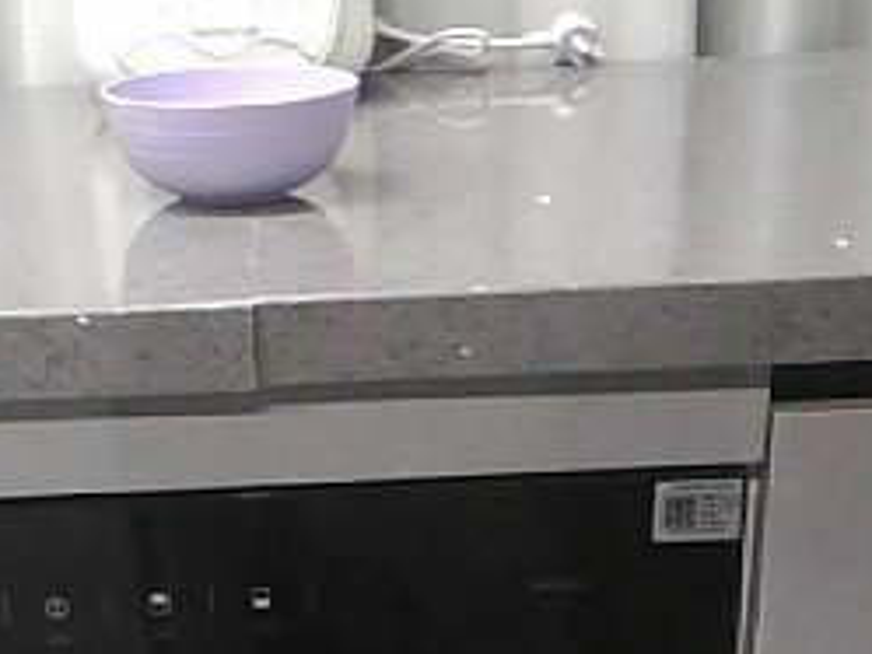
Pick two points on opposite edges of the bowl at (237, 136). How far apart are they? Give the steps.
Actual span ≈ 11.3 cm
Edge pixels: (117, 136), (341, 136)
Span in the image = 341 - 117 = 224 px
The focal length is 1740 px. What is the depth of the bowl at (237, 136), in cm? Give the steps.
Distance = focal length * actual span / span in the image = 1740 * 11.3 / 224 = 87.8 cm
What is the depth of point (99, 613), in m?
0.802
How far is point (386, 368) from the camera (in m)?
0.747
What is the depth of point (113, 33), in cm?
113.3
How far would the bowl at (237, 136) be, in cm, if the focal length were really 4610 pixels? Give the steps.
Distance = focal length * actual span / span in the image = 4610 * 11.3 / 224 = 232.6 cm
